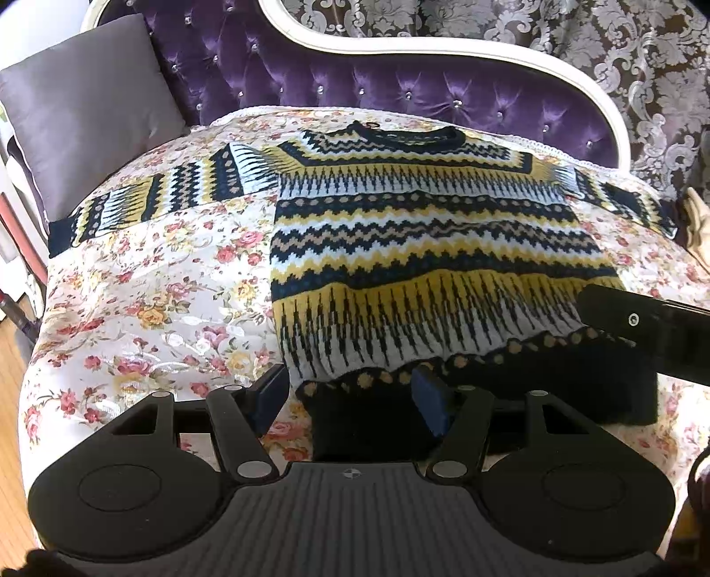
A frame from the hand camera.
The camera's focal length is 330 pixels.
what depth is the floral cover near (147, 311) at
In millimeters, please. Return JSON. -> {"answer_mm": 244}
Locate the sweater with one point. Return JSON. -> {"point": [426, 258]}
How far does the spot at (518, 227) lie from the point of view of this shot, in millimeters? Return JSON. -> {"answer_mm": 328}
